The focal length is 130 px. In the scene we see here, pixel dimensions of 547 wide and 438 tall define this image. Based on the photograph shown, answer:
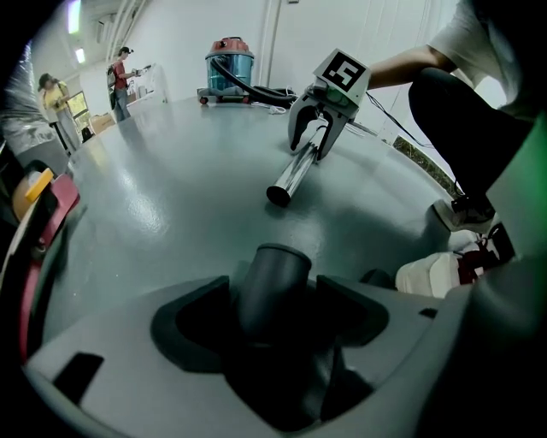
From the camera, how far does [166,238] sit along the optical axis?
11.9 cm

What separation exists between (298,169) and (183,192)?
0.558 ft

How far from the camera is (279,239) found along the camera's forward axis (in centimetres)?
13.8

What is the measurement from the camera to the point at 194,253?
11.6cm

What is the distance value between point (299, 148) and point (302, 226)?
217 millimetres

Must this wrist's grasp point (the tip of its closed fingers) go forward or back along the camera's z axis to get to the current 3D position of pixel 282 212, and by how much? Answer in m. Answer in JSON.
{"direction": "forward", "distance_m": 0.051}

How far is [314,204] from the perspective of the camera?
0.18 meters

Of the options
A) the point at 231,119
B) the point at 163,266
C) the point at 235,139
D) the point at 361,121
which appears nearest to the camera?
the point at 163,266

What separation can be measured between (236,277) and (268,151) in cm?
24.0

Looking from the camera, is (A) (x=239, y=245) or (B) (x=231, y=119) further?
(B) (x=231, y=119)

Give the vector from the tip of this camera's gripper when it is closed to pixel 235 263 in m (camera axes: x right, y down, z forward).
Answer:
(-0.044, -0.008, 0.006)

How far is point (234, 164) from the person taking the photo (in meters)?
0.21

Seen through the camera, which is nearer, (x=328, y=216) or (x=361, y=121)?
(x=328, y=216)

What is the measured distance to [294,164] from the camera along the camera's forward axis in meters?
0.19

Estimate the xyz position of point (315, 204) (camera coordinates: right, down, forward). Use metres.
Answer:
(0.060, -0.016, 0.177)

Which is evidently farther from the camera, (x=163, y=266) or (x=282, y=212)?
(x=282, y=212)

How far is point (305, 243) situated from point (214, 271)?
9.7 cm

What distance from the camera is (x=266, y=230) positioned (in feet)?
0.47

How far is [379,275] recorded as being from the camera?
0.356 feet

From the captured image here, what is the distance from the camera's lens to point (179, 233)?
0.410 feet

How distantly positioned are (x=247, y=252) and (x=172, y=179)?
17.8 centimetres

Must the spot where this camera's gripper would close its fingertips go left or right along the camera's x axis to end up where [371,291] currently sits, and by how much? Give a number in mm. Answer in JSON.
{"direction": "right", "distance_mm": 41}

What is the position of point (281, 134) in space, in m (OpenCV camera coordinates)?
(0.023, -0.229, 0.328)

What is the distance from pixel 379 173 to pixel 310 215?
295 millimetres

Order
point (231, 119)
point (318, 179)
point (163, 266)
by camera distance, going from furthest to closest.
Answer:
point (231, 119), point (318, 179), point (163, 266)

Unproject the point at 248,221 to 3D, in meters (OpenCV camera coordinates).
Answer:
(-0.029, 0.006, 0.147)

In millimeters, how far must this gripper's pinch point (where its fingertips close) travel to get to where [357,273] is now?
88
